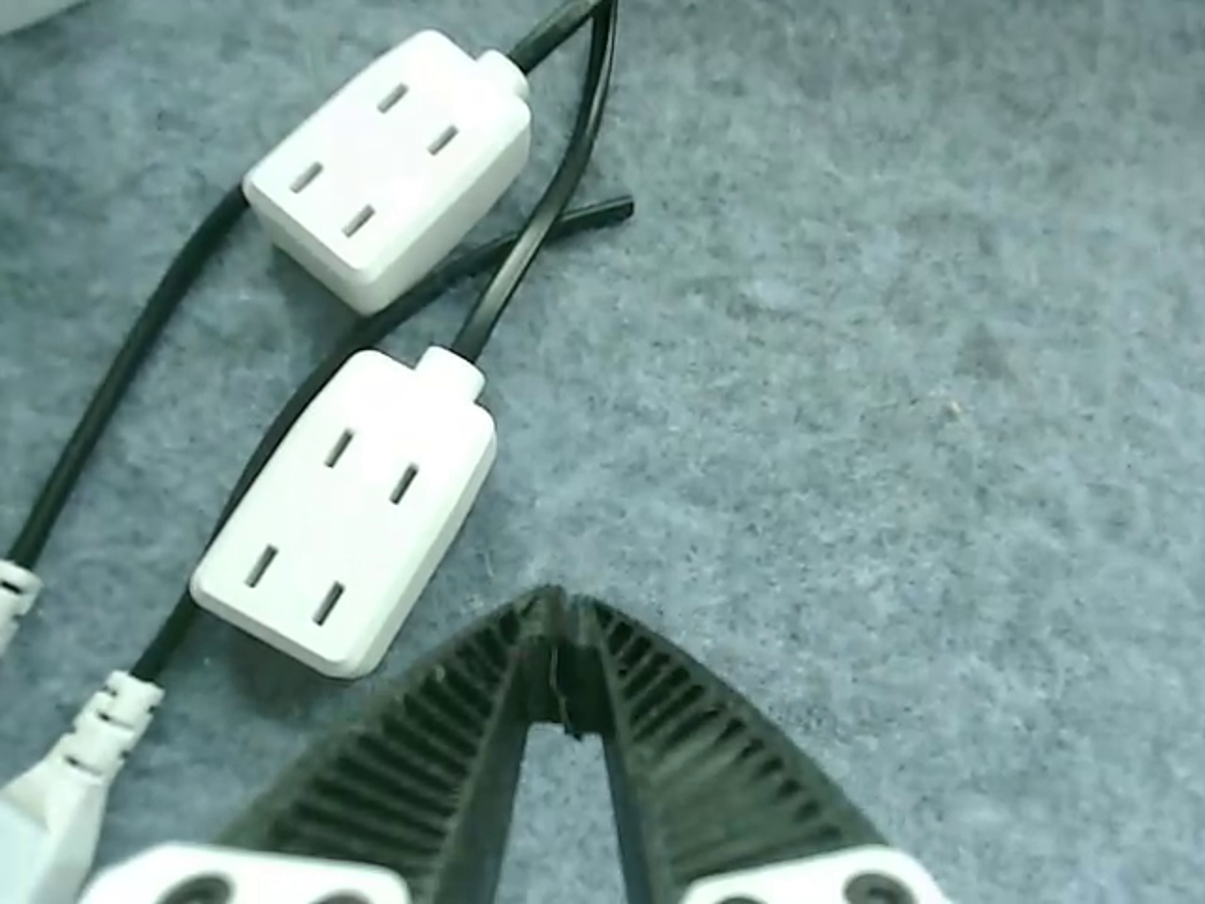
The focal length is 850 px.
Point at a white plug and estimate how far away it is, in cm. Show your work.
Pixel: (386, 177)
Edges: (297, 259), (512, 65)
Span in the image = √((512 - 297)² + (259 - 65)²) = 290 px
Real span ≈ 5.6 cm
Distance from the camera = focal length · real span / span in the image = 850 · 5.6 / 290 = 16.4 cm
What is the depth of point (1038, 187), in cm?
19.9
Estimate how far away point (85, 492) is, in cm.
14.7
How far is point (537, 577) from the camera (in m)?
0.155
